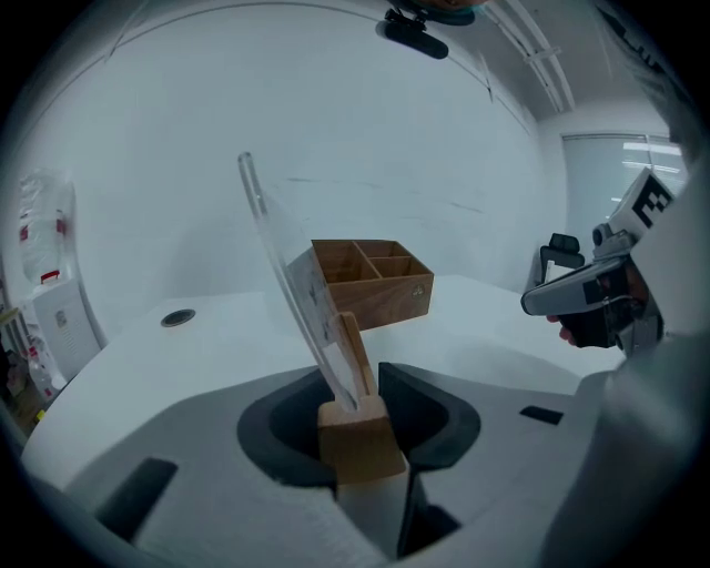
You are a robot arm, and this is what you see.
More than 26 cm between the camera and the point at (201, 244)? Return a boolean.
Answer:
True
Please verify whether the lens is less than 88 cm from the point at (432, 174). Return a boolean.
Answer:
True
Find the distance between the point at (373, 348) and the camera. Tell me briefly.
Answer:
Its depth is about 19.6 cm.
What's the z-distance of the point at (348, 166) from the camera? Tell me briefly.
Answer:
51.8 cm from the camera.
97 cm: is the point at (382, 165) farther than that from the camera? Return a boolean.
Answer:
False
How far does the camera sit from the point at (272, 318)? Tell me briefly.
Answer:
I'd say 25.5 cm.
